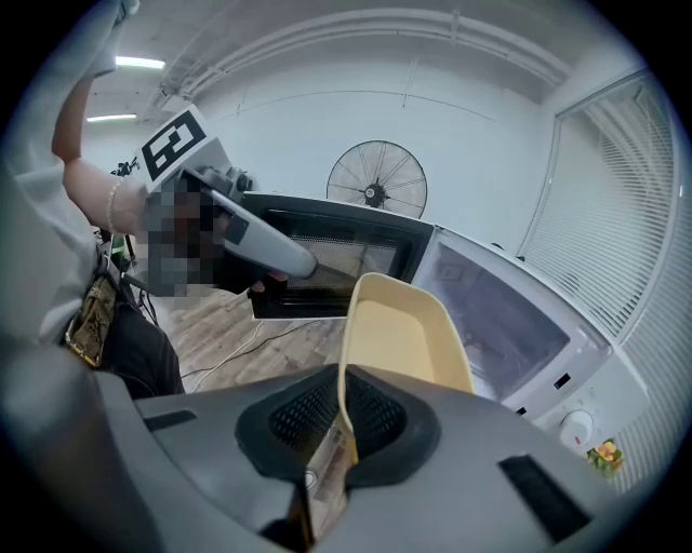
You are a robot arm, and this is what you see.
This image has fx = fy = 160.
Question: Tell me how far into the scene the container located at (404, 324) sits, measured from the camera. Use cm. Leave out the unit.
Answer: 18.0

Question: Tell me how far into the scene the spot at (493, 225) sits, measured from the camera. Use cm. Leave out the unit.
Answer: 115.4

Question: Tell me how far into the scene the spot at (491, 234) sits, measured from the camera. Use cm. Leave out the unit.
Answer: 119.4

